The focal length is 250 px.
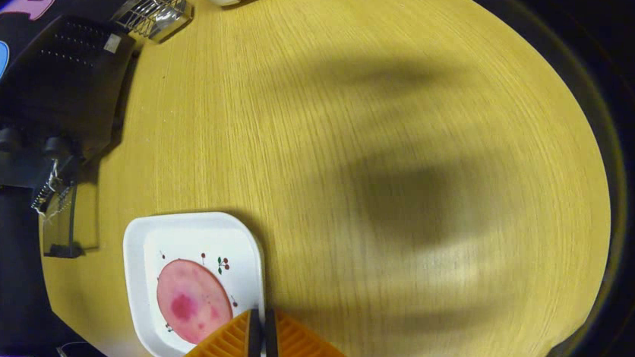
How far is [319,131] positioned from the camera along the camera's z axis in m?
0.155

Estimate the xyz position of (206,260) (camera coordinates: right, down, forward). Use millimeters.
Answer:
(-80, 69, 161)

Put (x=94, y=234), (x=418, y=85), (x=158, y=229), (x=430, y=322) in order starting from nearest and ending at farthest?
(x=430, y=322), (x=418, y=85), (x=158, y=229), (x=94, y=234)

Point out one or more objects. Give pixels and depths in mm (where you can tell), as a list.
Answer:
- wooden table (380, 156): 140 mm
- black toaster oven (65, 88)
- wire rack (153, 11)
- white square plate (137, 263): 175 mm

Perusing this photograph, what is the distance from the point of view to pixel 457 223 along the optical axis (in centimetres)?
11.9

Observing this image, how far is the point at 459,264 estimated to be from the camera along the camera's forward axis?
114 mm

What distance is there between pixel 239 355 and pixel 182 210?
0.489ft

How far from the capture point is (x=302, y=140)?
0.519ft

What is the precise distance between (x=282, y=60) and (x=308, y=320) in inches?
8.48

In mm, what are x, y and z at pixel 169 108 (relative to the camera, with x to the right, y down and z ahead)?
(-146, -89, 216)

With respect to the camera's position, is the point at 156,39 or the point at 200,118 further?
the point at 156,39

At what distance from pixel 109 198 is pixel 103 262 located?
10.8 cm

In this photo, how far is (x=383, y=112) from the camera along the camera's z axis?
0.472 feet

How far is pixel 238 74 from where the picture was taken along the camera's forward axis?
7.48 inches

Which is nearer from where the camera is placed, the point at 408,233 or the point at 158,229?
the point at 408,233

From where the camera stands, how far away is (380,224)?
5.25 inches

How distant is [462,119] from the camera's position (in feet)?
0.415

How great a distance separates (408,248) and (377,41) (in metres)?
0.158
